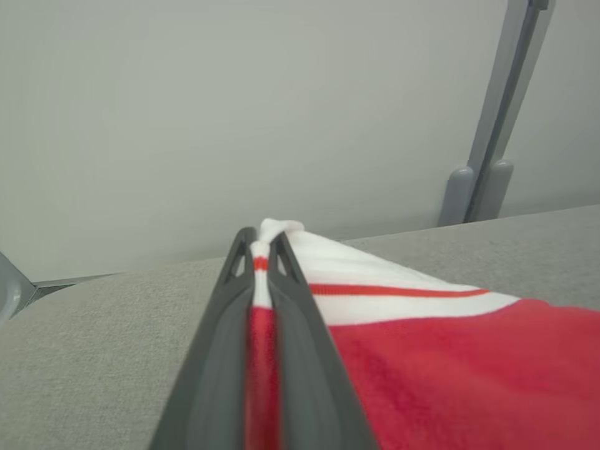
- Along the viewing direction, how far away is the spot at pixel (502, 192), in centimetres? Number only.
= 57.7
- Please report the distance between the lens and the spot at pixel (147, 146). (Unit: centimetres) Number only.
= 45.8
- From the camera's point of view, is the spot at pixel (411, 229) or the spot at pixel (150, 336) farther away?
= spot at pixel (411, 229)
